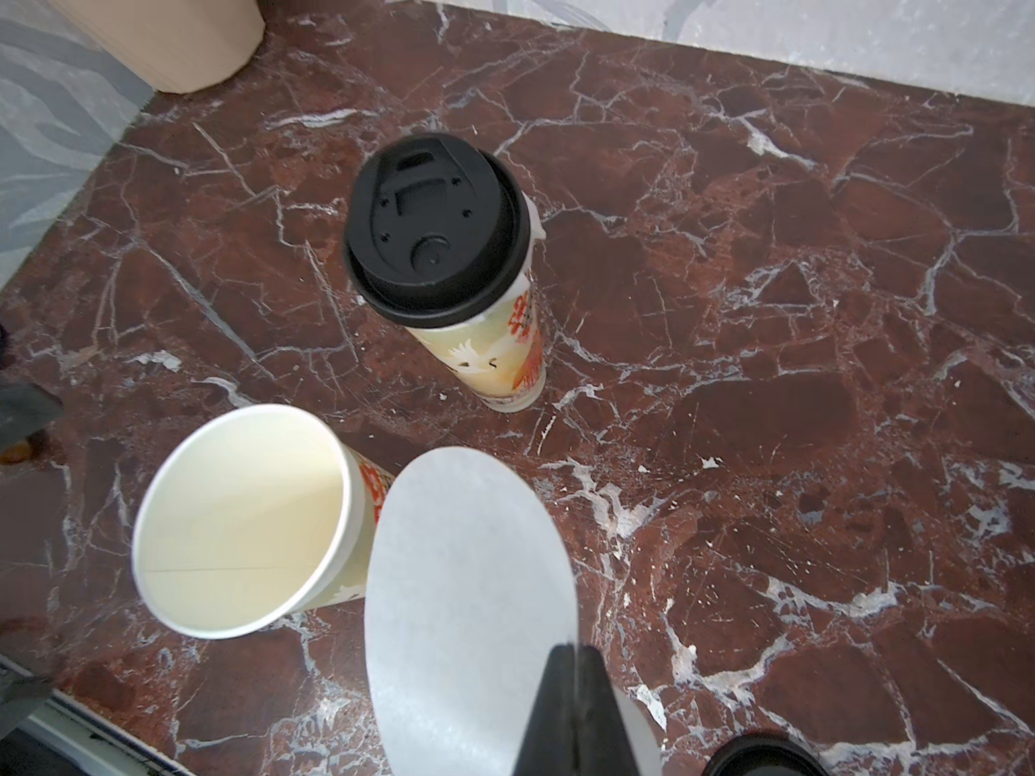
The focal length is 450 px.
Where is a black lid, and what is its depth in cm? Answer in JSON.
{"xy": [435, 228], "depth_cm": 20.2}
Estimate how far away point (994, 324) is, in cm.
35.5
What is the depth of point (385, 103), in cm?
48.9
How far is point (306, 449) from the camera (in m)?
0.214
